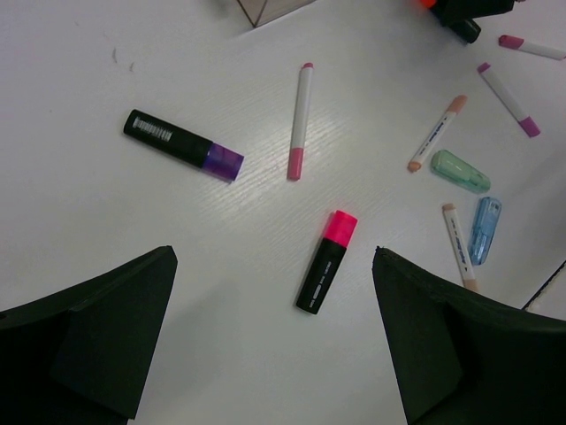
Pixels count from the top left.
pixel (x=188, y=106)/pixel (x=506, y=158) farther from lens ... pixel (x=506, y=158)
pixel (x=5, y=258) range from camera ... 0.269 m
distant one of pixel (x=167, y=259), pixel (x=294, y=251) ... pixel (x=294, y=251)
pixel (x=471, y=338) depth (from camera) ... 0.071 m
pixel (x=135, y=289) depth value ... 0.113 m
